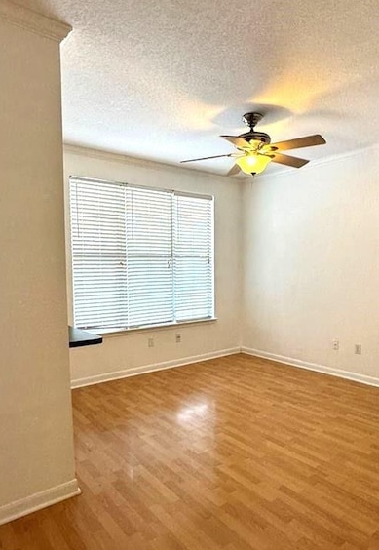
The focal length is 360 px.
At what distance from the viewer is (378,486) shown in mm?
2128

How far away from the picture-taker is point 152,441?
2662 mm

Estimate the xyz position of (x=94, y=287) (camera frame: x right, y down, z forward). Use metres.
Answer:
(-1.10, 0.15, 4.07)

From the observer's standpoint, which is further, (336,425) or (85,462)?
(336,425)

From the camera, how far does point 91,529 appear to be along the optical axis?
173cm

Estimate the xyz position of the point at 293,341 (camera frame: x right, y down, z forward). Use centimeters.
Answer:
(139, 91, 482)

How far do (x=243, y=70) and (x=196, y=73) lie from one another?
0.31 m

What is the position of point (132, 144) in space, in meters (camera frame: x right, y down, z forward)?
(-0.61, -1.38, 3.89)

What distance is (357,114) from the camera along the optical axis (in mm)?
3208

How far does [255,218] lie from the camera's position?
534 cm

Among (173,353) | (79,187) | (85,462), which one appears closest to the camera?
(85,462)

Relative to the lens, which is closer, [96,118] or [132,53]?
[132,53]

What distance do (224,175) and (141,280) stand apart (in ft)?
6.44

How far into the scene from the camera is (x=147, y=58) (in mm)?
2282

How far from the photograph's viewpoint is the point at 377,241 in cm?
401

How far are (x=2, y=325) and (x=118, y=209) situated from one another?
2671mm

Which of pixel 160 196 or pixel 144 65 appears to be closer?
pixel 144 65

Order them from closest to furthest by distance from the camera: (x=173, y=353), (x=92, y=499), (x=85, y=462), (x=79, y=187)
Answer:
(x=92, y=499)
(x=85, y=462)
(x=79, y=187)
(x=173, y=353)

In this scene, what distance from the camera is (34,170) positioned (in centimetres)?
189

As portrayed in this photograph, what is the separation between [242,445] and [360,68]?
8.85ft

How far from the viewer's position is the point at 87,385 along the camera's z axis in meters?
3.94

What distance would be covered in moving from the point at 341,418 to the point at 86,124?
11.4 feet

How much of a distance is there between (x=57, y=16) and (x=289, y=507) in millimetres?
2872
